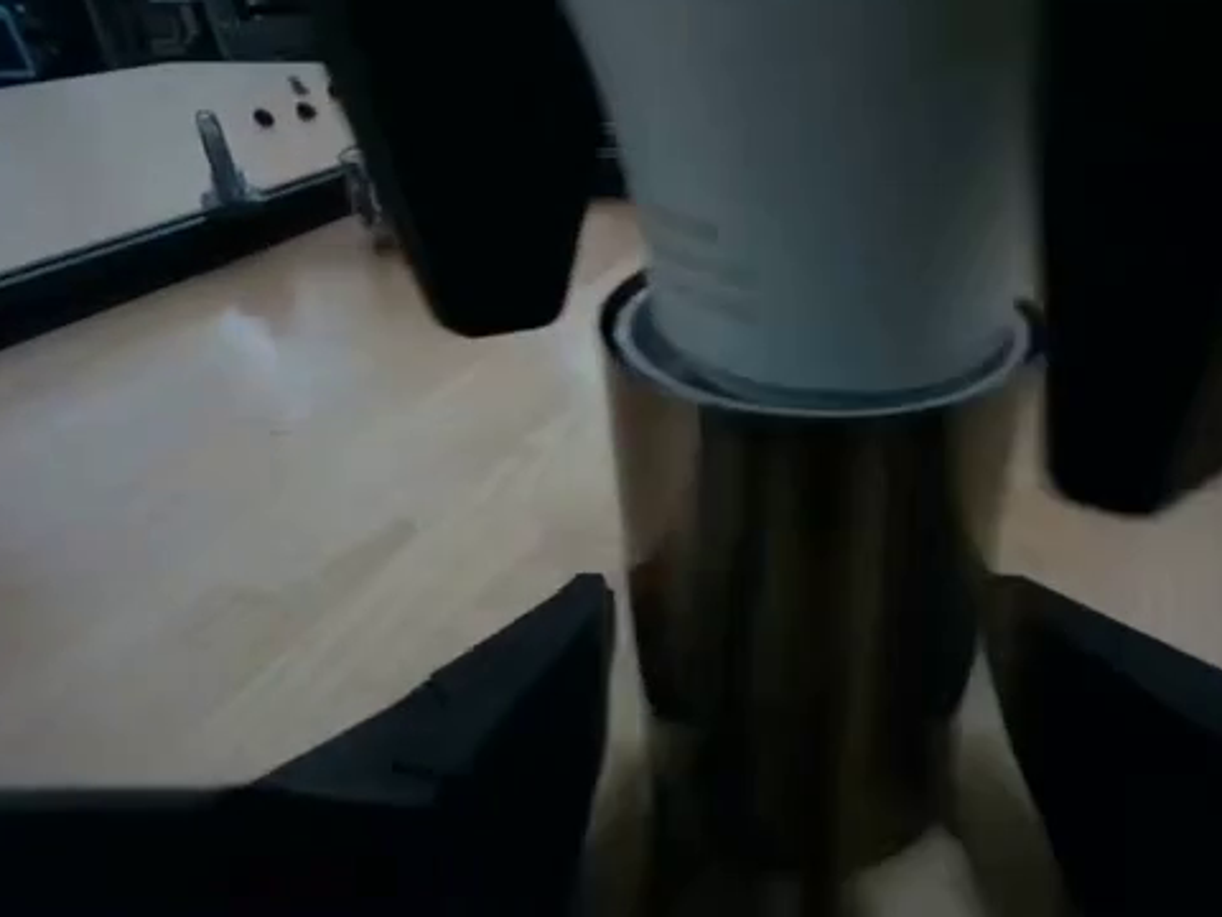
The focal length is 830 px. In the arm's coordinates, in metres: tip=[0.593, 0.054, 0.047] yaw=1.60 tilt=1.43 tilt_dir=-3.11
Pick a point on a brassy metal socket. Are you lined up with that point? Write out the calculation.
Brassy metal socket: pixel (795, 587)
Spot straight below the gripper: (791, 821)
Offset right in the picture ~ -0.002 m
Offset up in the picture ~ -0.017 m, ignoring height (the point only appears above the landing spot because of the viewpoint)
Picture right, in the arm's axes = (cos(yaw), sin(yaw)) = (cos(1.60), sin(1.60)) = (-0.029, 1.000)
Picture up, in the arm's axes = (-sin(yaw), cos(yaw)) = (-1.000, -0.029)
Move = offset right * picture right + offset up * picture up = -0.002 * (-0.029, 1.000) + (-0.017) * (-1.000, -0.029) = (0.017, -0.002) m
Goal = tip + move = (0.593, 0.054) + (0.017, -0.002) = (0.610, 0.052) m
Distance to move = sqrt(0.017**2 + (-0.002)**2) = 0.017 m
Lined up (within 0.02 m)? 0.017 < 0.02, so yes
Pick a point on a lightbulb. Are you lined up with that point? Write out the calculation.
Lightbulb: pixel (821, 179)
Spot straight below the gripper: (791, 821)
Offset right in the picture ~ -0.002 m
Offset up in the picture ~ -0.018 m, ignoring height (the point only appears above the landing spot because of the viewpoint)
Picture right, in the arm's axes = (cos(yaw), sin(yaw)) = (cos(1.60), sin(1.60)) = (-0.029, 1.000)
Picture up, in the arm's axes = (-sin(yaw), cos(yaw)) = (-1.000, -0.029)
Move = offset right * picture right + offset up * picture up = -0.002 * (-0.029, 1.000) + (-0.018) * (-1.000, -0.029) = (0.018, -0.001) m
Goal = tip + move = (0.593, 0.054) + (0.018, -0.001) = (0.611, 0.053) m
Distance to move = sqrt(0.018**2 + (-0.001)**2) = 0.018 m
Lined up (within 0.02 m)? 0.018 < 0.02, so yes
